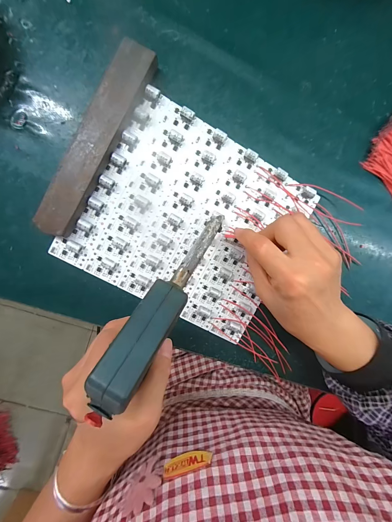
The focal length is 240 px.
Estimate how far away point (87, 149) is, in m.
0.225
